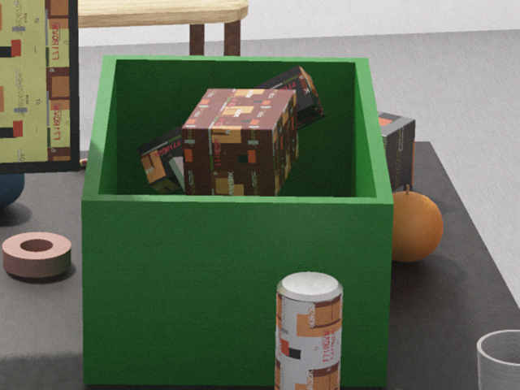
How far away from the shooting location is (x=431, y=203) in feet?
7.38

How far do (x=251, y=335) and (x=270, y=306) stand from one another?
0.103 feet

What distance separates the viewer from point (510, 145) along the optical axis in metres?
4.56

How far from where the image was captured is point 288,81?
2.23 meters

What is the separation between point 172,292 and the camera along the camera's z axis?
1.98m

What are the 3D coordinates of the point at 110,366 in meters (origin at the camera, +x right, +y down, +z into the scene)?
(-0.127, 0.146, 2.004)

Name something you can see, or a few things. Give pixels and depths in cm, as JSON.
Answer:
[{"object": "box", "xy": [240, 142], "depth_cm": 208.8}]

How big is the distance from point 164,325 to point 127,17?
1870mm

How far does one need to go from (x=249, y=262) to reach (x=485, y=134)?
8.842 feet

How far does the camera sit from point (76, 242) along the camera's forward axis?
229.6 cm

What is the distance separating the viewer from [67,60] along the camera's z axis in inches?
81.87

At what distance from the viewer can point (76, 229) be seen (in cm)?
232.6

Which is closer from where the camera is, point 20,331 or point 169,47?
point 20,331

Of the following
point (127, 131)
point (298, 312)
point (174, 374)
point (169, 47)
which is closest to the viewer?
point (298, 312)

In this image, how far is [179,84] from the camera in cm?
229.8

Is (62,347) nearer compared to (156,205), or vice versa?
(156,205)

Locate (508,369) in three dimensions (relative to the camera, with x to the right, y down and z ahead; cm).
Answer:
(19.3, 13.5, 182.1)

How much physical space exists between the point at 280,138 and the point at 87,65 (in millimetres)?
2887
